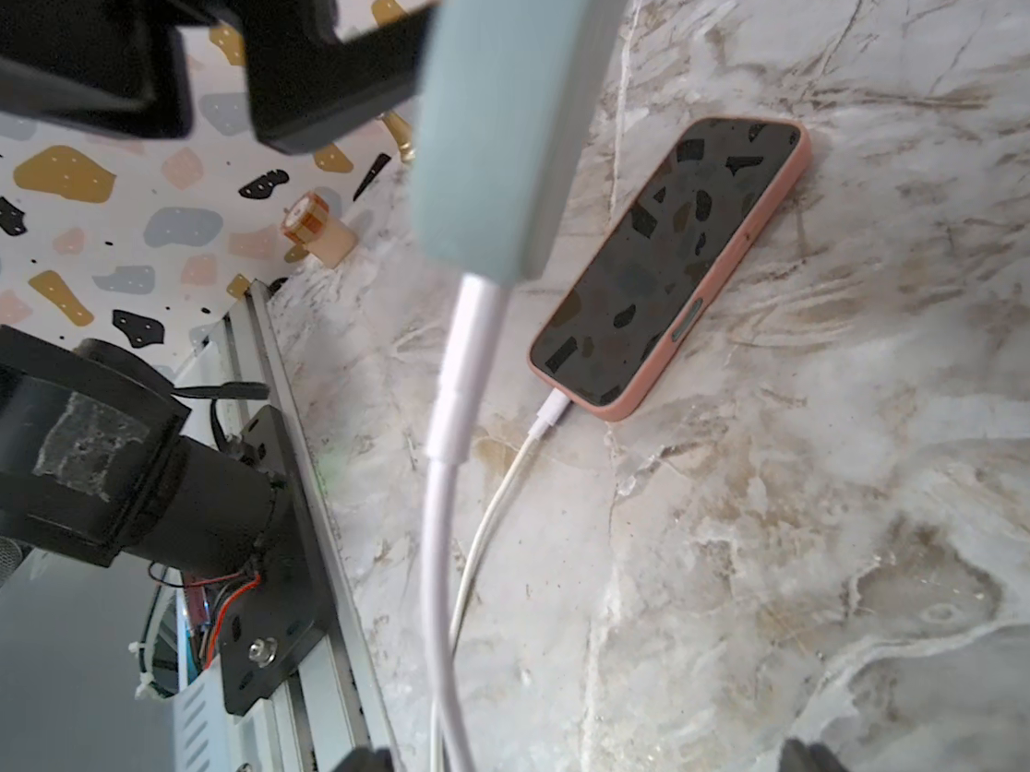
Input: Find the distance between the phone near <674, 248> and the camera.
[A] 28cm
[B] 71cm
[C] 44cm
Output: A
